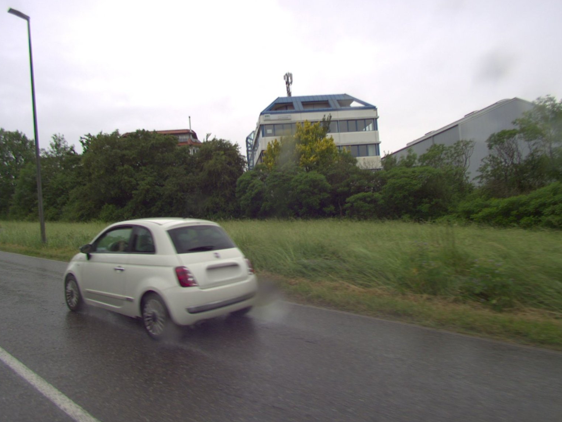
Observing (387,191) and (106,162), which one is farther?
(106,162)

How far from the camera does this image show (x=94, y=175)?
3669 centimetres

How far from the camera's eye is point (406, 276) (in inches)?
249

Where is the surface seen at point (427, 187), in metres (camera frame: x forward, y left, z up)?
(29.56, -11.41, 1.79)

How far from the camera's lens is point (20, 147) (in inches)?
2210

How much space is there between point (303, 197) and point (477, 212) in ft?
39.2

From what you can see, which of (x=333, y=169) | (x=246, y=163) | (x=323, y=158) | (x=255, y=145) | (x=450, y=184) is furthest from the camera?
(x=255, y=145)

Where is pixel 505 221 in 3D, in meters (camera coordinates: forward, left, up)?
(23.70, -13.77, -0.63)

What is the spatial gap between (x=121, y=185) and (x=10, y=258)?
70.8 feet

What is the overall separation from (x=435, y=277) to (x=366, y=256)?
4.75ft

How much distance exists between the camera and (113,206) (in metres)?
39.2

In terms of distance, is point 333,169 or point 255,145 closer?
point 333,169

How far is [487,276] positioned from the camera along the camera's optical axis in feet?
18.1

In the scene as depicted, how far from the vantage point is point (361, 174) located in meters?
32.2

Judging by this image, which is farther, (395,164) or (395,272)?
(395,164)

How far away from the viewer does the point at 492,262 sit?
6509 mm

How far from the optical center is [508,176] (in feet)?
107

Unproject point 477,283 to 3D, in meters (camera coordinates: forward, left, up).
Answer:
(5.58, -2.87, -1.04)

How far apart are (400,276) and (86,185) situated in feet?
125

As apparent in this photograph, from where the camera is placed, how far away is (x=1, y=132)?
55.8 meters

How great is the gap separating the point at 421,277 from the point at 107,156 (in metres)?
40.0

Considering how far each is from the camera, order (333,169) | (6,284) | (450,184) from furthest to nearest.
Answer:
(333,169)
(450,184)
(6,284)

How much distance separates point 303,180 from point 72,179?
33990 millimetres
